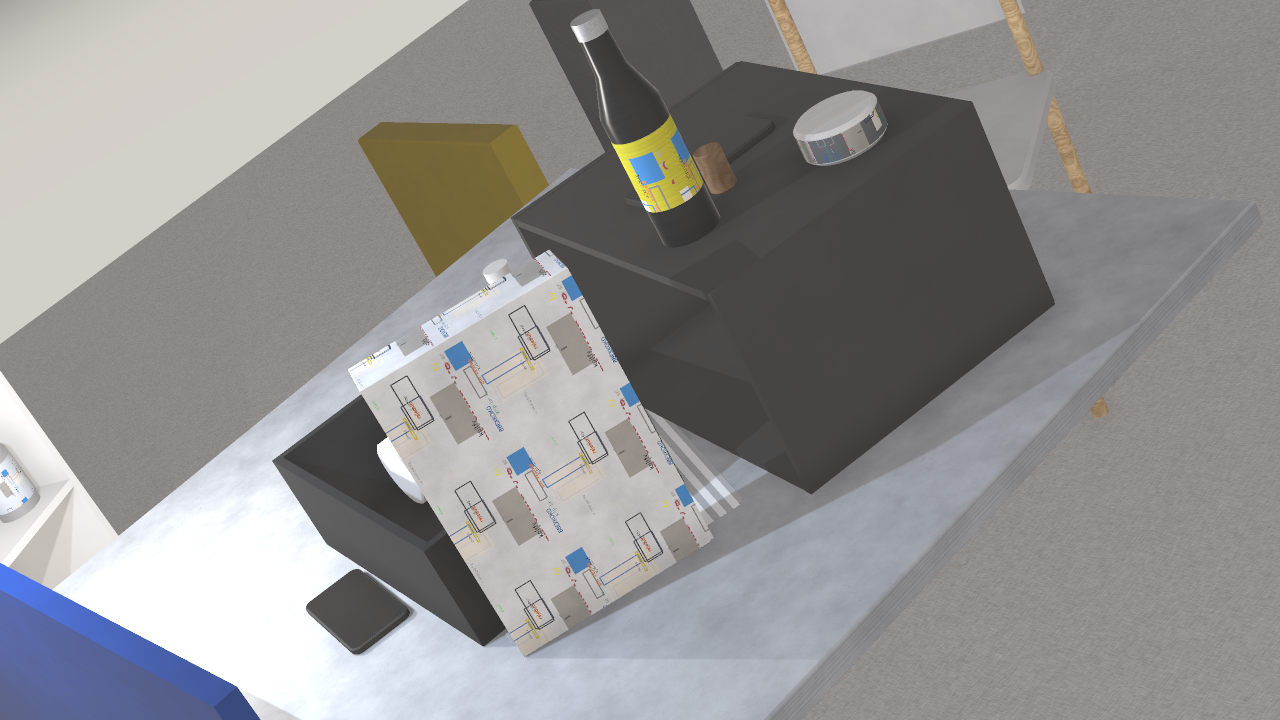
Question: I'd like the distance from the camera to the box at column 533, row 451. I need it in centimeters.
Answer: 175 centimeters

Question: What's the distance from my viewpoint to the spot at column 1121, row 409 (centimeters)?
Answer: 326 centimeters

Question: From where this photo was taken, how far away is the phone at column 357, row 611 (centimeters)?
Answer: 201 centimeters

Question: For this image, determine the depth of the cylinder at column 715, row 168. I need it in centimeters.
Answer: 189 centimeters

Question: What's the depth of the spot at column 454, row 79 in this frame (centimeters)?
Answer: 645 centimeters

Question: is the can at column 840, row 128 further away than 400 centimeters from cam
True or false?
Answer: false

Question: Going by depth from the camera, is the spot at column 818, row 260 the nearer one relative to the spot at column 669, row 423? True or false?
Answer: true

